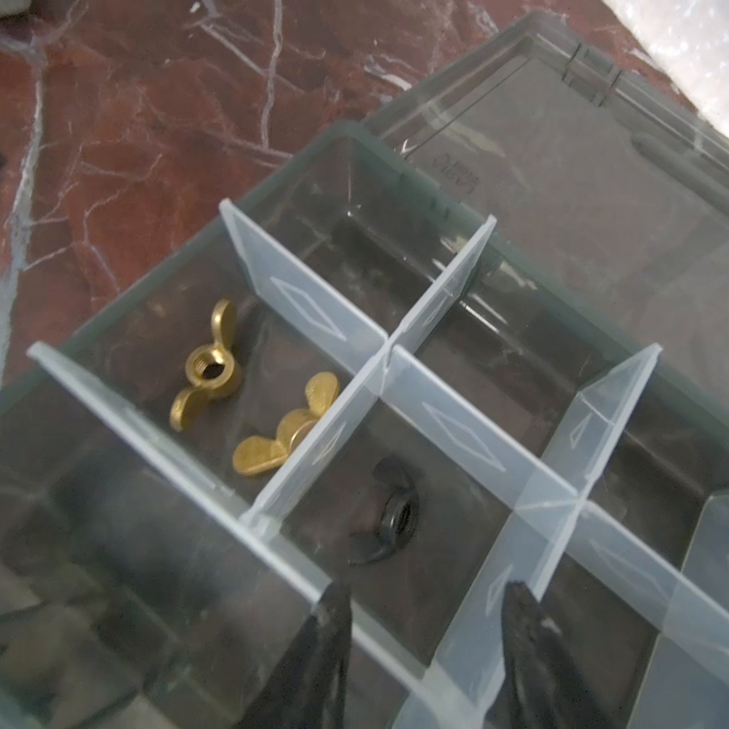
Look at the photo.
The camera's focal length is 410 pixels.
What is the full left/right, up/down, forward/back move of the jaws toward the open case located at (x=490, y=353)? I need it in centimeters. -> right by 3.5cm; up by 0.5cm; forward by 11.7cm
What is the full left/right, up/down, forward/back move of the jaws toward the thin divider located at (x=323, y=442)? I need it in centimeters. -> left by 2.9cm; up by 1.2cm; forward by 4.2cm
To get my fingers lined up with the black nut located at (x=393, y=521), which way and how far do I move sideways? I need it in centimeters. -> left by 0.9cm
How far ahead along the tool axis is the black nut located at (x=393, y=521) from the TCP? I need it in centimeters. -> approximately 5.5cm
